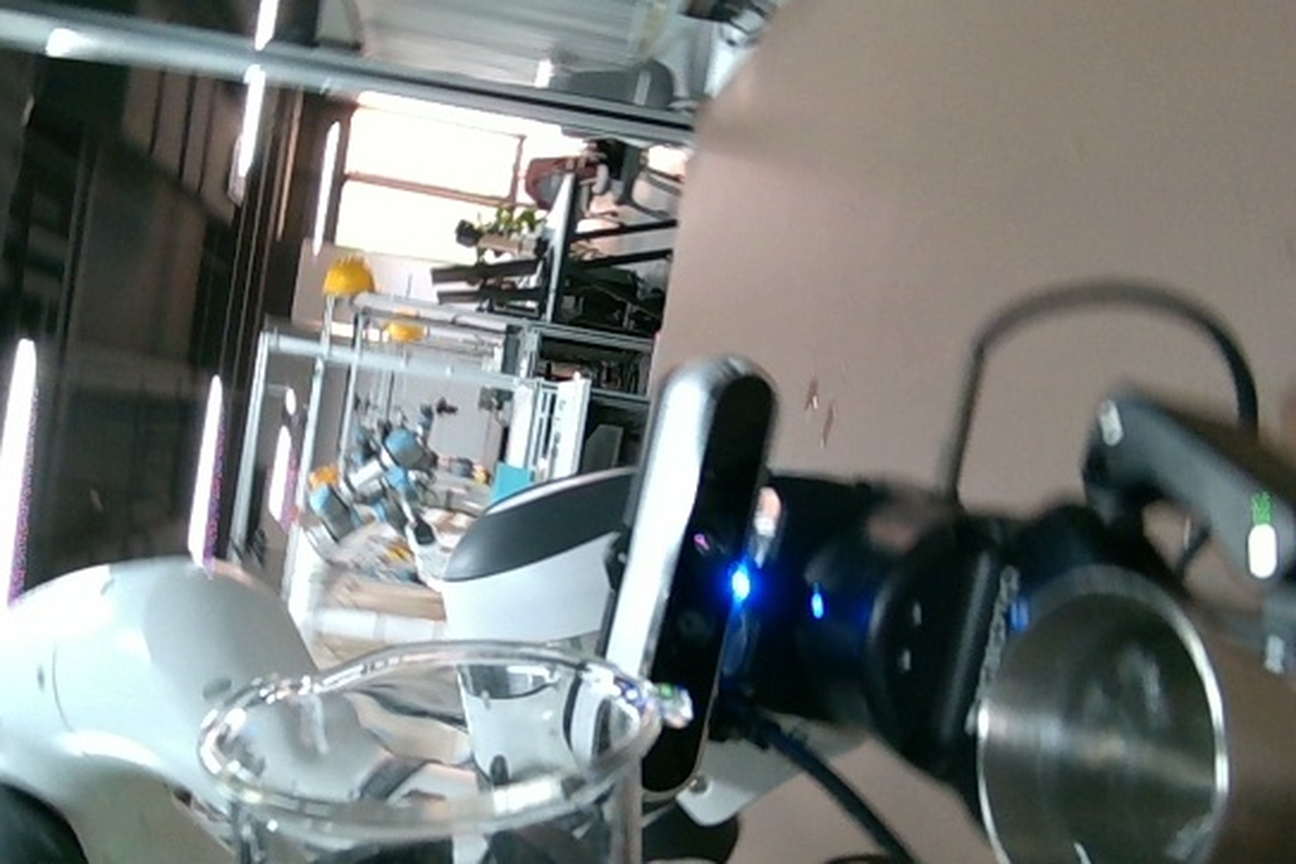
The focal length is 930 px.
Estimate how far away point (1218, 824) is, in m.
0.151
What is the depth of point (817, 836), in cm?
62.9
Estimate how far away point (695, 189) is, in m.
1.296
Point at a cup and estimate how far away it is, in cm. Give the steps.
Position in the image: (433, 800)
Opposite edges: (237, 841), (638, 841)
Size in pixels = 638 - 237 = 401 px
Actual size: about 4.6 cm
Distance = focal length * actual size / size in pixels = 930 * 4.6 / 401 = 10.7 cm
